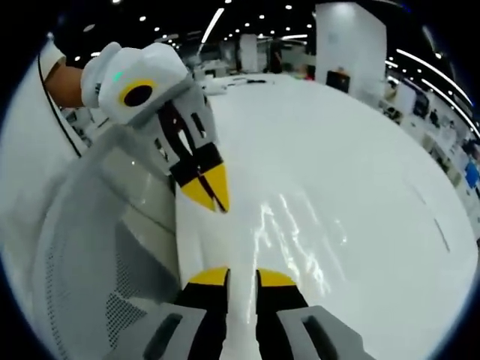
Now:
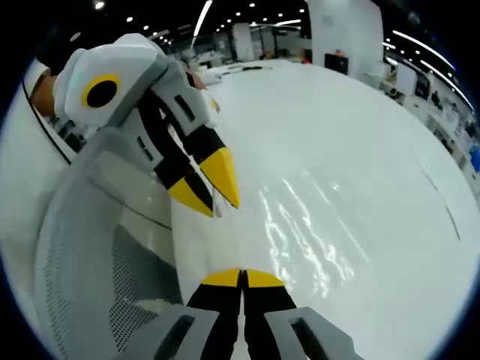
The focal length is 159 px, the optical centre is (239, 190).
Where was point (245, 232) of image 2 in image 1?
[235, 237]
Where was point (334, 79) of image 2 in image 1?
[334, 98]
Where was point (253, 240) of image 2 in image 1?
[241, 245]
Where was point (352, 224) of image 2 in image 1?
[335, 238]
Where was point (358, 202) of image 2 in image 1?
[343, 218]
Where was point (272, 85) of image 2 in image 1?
[273, 100]
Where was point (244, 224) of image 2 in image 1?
[234, 230]
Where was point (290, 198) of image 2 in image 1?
[279, 210]
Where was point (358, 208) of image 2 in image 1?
[341, 223]
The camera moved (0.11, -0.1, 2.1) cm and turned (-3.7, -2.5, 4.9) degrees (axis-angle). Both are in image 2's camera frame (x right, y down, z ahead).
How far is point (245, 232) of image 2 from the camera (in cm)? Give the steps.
Match in image 1: (235, 237)
Lens distortion: small
Without the rotation = (235, 237) rotated by (3.7, 2.5, -4.9) degrees = (245, 226)
Shift in y = 226 − 232 = -6 px, too small to triangulate
Depth by eye ≈ 19.2 cm
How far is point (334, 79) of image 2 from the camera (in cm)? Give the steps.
Match in image 1: (334, 98)
Lens distortion: too large to triangulate
Depth by eye ≈ 61.5 cm
